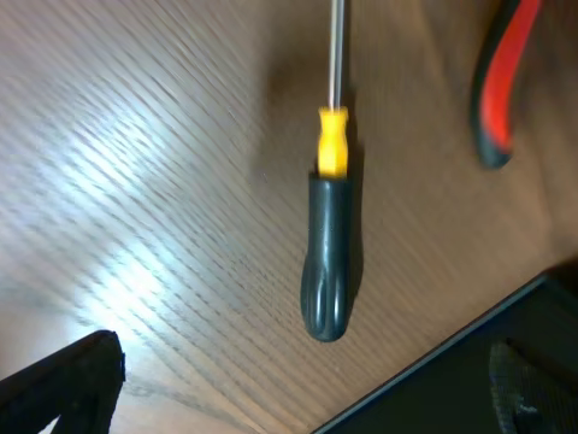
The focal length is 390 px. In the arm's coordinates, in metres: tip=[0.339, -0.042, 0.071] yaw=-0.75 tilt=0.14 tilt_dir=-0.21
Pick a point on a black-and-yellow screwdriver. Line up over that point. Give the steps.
Black-and-yellow screwdriver: at (325, 267)
Spot straight below the gripper: (285, 228)
Offset right in the picture ≈ 0.015 m
Offset up in the picture ≈ -0.010 m
Picture right, in the arm's axes = (cos(yaw), sin(yaw)) = (cos(-0.75), sin(-0.75)) = (0.732, -0.682)
Picture up, in the arm's axes = (-sin(yaw), cos(yaw)) = (0.682, 0.732)
Move = offset right × picture right + offset up × picture up = 0.015 × (0.732, -0.682) + (-0.010) × (0.682, 0.732) = (0.004, -0.018) m
New position = tip + move = (0.339, -0.042) + (0.004, -0.018) = (0.343, -0.060) m
Length of the move = √(0.004² + (-0.018)²) = 0.018 m
Lined up to begin with (within 0.02 m)? 0.018 < 0.02, so yes
